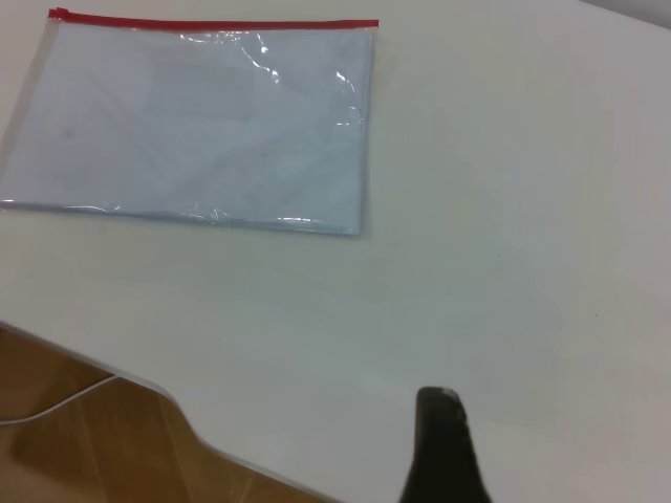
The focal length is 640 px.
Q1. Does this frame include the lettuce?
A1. Nope

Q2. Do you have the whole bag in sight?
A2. Yep

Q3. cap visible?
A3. Nope

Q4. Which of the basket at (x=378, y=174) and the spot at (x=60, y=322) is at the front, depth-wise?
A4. I can't tell, because I don't see any basket.

